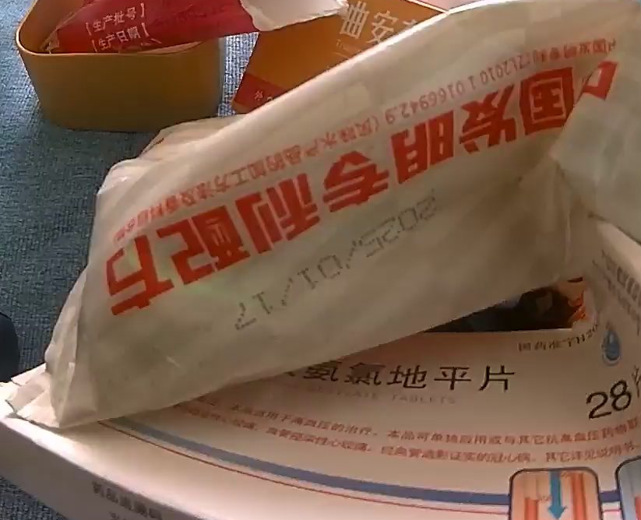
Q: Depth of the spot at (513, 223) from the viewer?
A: 2.7 inches
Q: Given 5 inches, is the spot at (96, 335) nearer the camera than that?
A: yes
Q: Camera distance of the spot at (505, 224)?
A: 2.7 inches
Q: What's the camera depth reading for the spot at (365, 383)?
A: 3.2 inches
